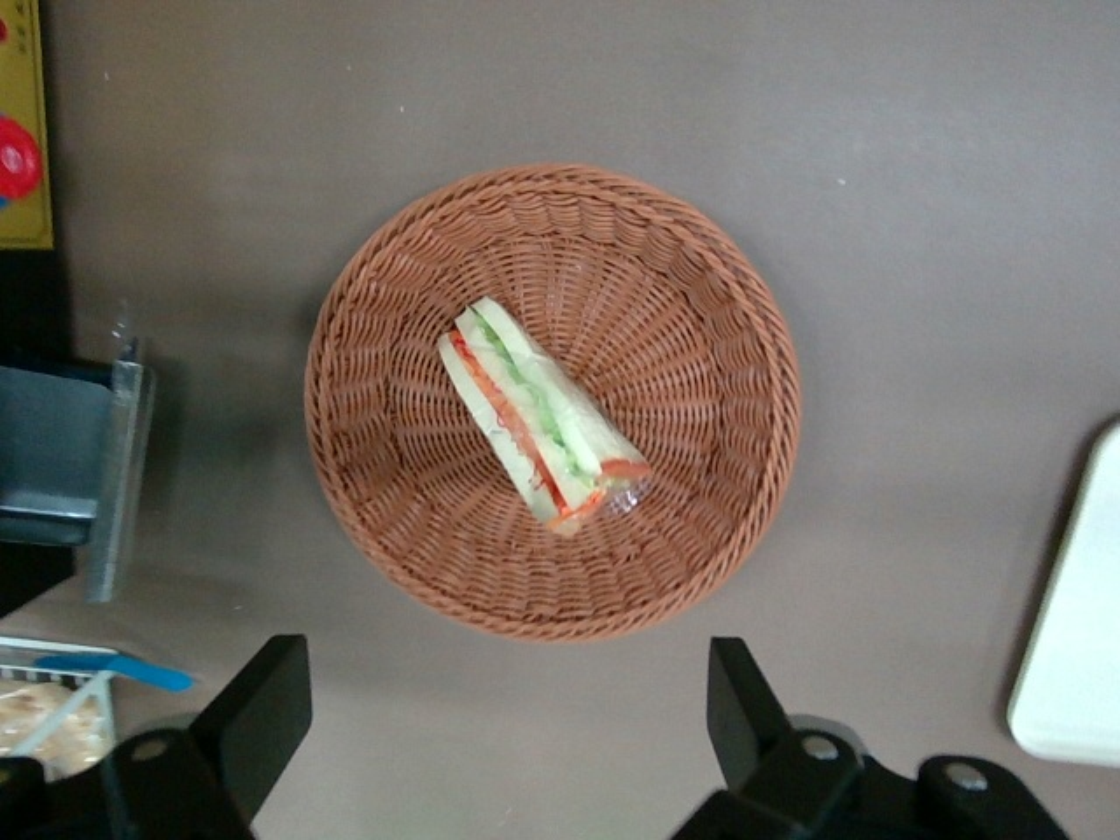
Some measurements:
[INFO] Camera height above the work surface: 439 mm.
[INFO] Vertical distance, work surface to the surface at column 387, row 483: 28 mm.
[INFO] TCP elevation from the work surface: 299 mm.
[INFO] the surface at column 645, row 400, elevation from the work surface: 19 mm.
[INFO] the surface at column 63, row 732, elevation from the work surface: 46 mm.
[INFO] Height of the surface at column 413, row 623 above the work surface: 0 mm.
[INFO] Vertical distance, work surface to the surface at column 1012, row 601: 0 mm.
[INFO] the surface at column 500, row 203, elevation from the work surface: 47 mm.
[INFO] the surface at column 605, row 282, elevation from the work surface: 16 mm.
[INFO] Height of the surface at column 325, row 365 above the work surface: 58 mm.
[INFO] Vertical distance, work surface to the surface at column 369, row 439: 28 mm.
